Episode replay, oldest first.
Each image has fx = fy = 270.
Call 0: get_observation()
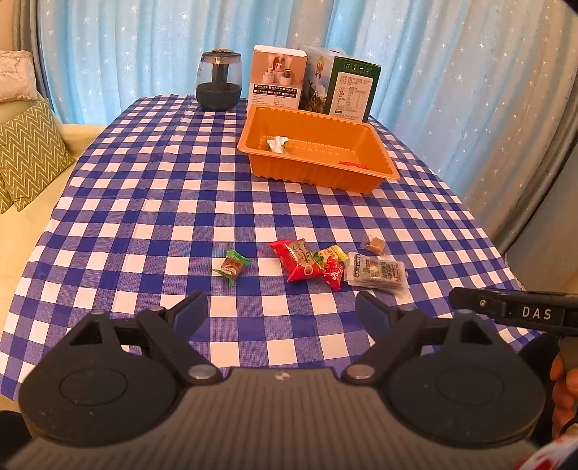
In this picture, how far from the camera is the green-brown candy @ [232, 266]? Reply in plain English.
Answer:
It's about 0.303 m away.
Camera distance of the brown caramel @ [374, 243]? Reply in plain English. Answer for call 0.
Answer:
I'd estimate 0.371 m.
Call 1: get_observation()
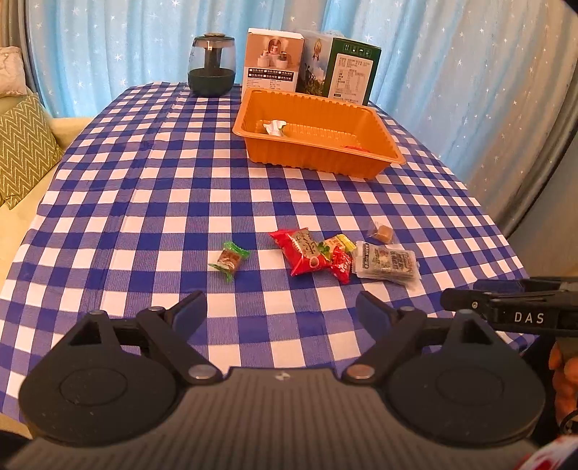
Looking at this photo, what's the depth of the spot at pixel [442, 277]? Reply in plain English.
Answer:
Depth: 0.314 m.
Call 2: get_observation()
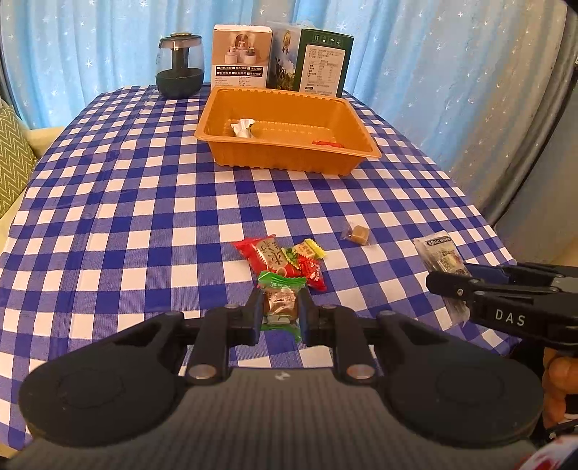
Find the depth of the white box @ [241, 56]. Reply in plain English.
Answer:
Roughly 0.523 m from the viewpoint.
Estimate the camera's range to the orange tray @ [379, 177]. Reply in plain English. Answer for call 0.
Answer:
Estimated at 0.435 m.
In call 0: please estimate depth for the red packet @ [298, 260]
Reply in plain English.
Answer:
It's 0.305 m away.
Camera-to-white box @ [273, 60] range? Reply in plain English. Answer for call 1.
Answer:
Around 0.553 m.
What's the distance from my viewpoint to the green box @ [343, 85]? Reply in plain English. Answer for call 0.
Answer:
Depth: 0.554 m.
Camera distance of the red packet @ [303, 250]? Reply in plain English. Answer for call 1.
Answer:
0.277 m, roughly.
